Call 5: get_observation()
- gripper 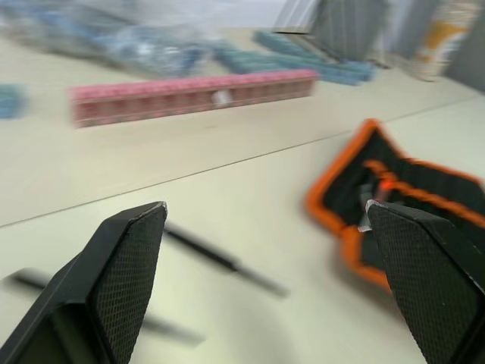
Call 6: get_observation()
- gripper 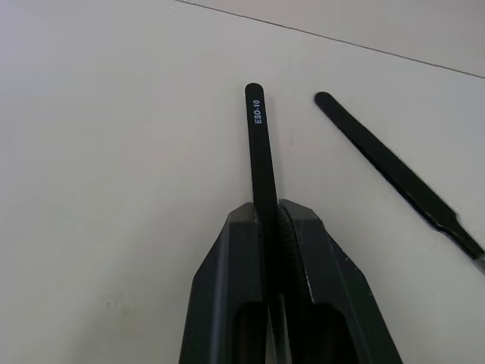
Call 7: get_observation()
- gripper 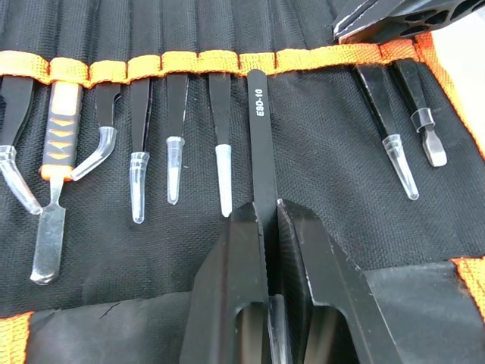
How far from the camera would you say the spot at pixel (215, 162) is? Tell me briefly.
Somewhere near 11.1 cm.
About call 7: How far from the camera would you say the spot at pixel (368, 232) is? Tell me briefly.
Estimated at 10.4 cm.
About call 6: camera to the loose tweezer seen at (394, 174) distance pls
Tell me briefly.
Roughly 11.1 cm.
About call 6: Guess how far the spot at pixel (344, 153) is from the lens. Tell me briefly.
The depth is 11.6 cm.
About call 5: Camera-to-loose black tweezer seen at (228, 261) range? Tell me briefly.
19.5 cm from the camera.
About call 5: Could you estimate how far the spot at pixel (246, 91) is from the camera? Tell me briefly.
The depth is 36.0 cm.
